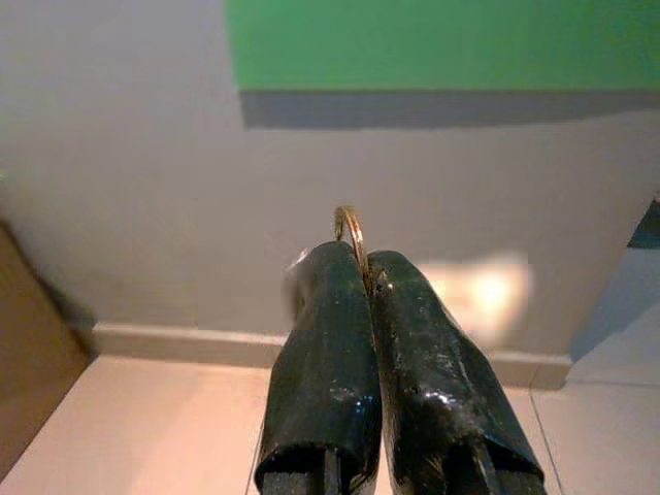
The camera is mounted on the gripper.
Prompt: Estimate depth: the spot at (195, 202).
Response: 27.6 in

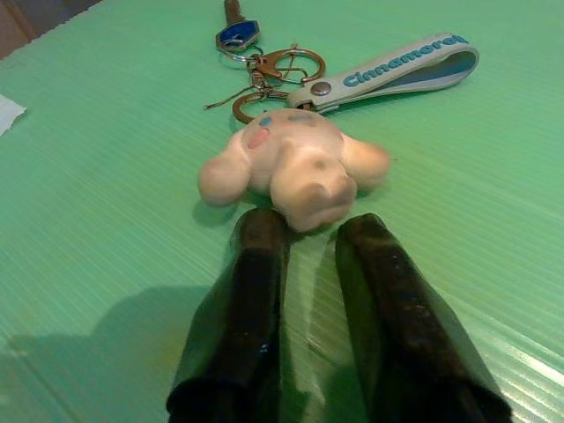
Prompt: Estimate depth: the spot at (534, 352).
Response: 3.3 in

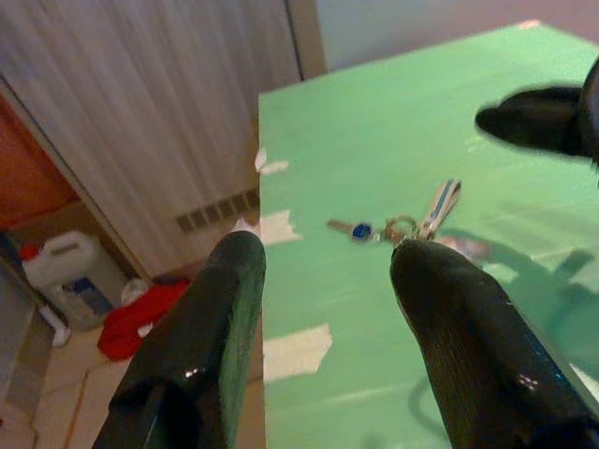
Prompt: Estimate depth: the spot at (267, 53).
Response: 29.4 in

